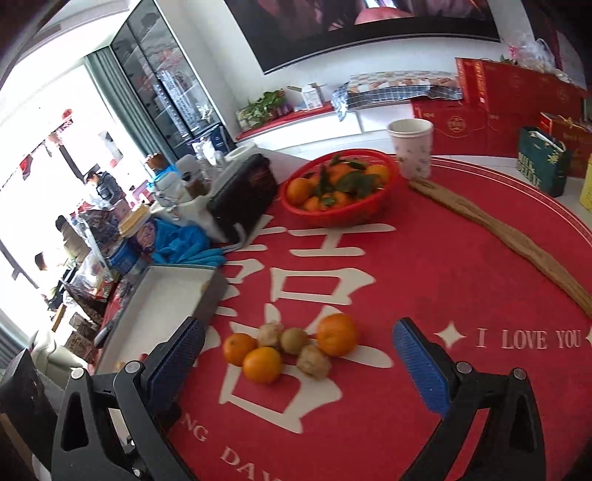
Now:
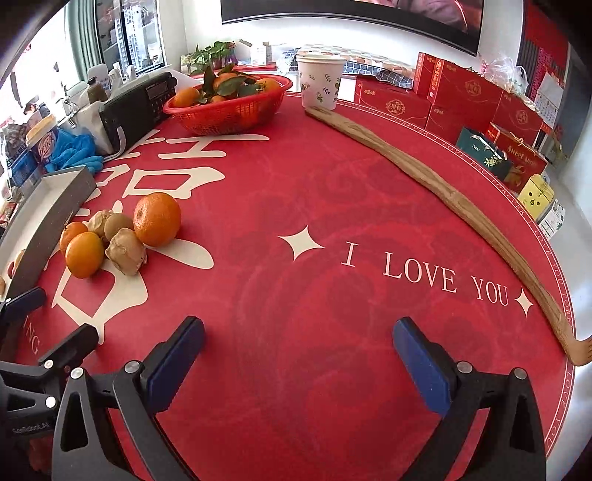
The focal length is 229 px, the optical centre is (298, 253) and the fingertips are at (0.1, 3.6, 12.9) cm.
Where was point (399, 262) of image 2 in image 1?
[511, 335]
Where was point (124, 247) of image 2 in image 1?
[318, 364]
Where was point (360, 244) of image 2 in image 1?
[488, 328]
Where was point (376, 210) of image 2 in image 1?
[497, 293]
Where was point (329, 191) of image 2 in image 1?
[461, 284]
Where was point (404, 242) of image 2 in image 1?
[517, 318]
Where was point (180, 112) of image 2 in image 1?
[310, 215]
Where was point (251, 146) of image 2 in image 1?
[383, 239]
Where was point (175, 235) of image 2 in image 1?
[355, 344]
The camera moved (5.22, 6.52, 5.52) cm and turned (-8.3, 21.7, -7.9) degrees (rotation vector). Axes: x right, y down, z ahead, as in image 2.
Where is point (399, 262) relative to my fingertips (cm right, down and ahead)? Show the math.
In image 1: (511, 335)
Lens distortion: too large to triangulate
Estimated depth ≈ 13.7 cm
Right of the camera ≈ 6.5 cm
Down from the camera ≈ 0.6 cm
From the fingertips = (right, down, depth) − fingertips = (6.5, 0.6, 13.7) − (0.1, 3.6, 12.9) = (6.4, -3.0, 0.8) cm
Between the fingers? no
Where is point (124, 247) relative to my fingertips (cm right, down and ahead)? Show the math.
In image 1: (318, 364)
Lens distortion: too large to triangulate
Estimated depth ≈ 11.6 cm
Right of the camera ≈ -11.2 cm
Down from the camera ≈ -0.4 cm
From the fingertips = (right, down, depth) − fingertips = (-11.2, -0.4, 11.6) − (0.1, 3.6, 12.9) = (-11.3, -4.0, -1.3) cm
Between the fingers? no
